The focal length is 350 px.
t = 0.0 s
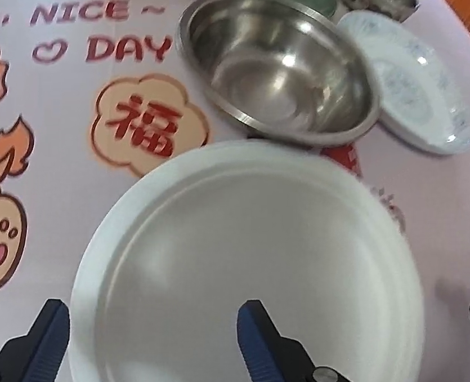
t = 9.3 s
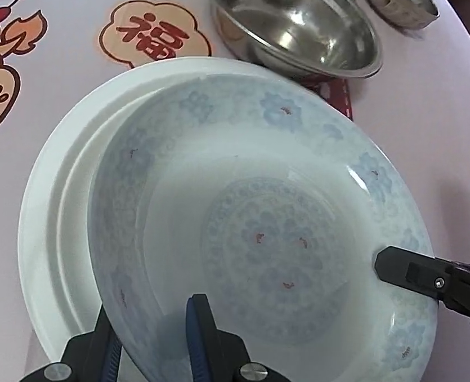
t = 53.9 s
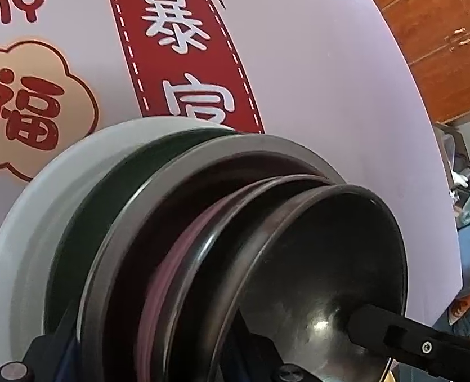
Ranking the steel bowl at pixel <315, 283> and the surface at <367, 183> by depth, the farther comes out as the surface at <367, 183>.
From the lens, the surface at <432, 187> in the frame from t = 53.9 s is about 17.9 inches away.
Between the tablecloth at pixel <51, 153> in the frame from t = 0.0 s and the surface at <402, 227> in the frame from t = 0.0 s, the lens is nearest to the tablecloth at pixel <51, 153> in the frame from t = 0.0 s.
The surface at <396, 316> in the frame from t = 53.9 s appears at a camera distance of 5.3 inches.
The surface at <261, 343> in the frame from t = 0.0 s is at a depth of 3.7 inches.
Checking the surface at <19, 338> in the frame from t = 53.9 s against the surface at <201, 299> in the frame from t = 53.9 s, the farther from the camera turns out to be the surface at <19, 338> in the frame from t = 53.9 s.
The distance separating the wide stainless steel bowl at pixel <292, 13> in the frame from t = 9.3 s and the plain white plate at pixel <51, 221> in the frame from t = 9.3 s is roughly 10.6 inches.
